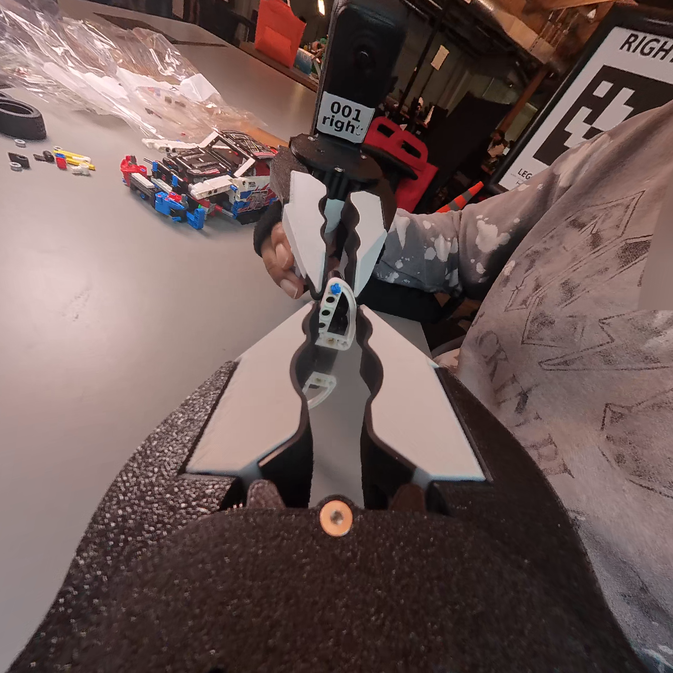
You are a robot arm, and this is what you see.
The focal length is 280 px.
(1) how much further back is the spot at [523, 7] compared to the curved white brick panel located at [334, 320]
(A) 419 cm
(B) 592 cm
Solution: (A)
(2) Estimate the distance between the camera and the grey table located at [109, 327].
(A) 21 cm
(B) 13 cm
Solution: (A)
(3) Tell me the distance from the viewpoint to the spot at [466, 210].
(A) 11 cm
(B) 39 cm
(C) 16 cm
(D) 25 cm
Solution: (B)
(4) Not the pixel distance, the real one: how far is the curved white brick panel located at [334, 320] from the spot at [442, 13]?
(A) 619 cm
(B) 326 cm
Solution: (A)
(5) What's the depth of the spot at [442, 13] in this frame?
(A) 402 cm
(B) 2029 cm
(C) 690 cm
(D) 1183 cm
Solution: (A)
(6) Which is at a greater distance from the camera, the spot at [381, 93] or the spot at [273, 41]?
(A) the spot at [381, 93]
(B) the spot at [273, 41]
Solution: (B)
